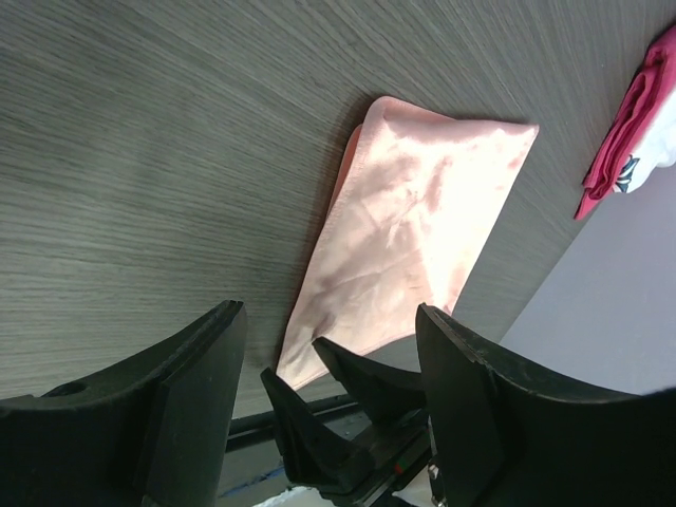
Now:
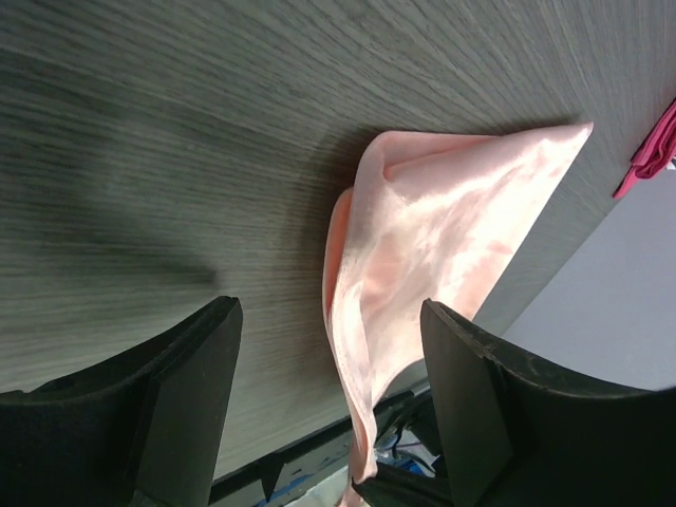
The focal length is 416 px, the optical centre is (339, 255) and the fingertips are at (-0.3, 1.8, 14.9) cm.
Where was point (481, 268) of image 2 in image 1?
[461, 244]
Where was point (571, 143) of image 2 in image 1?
[522, 138]
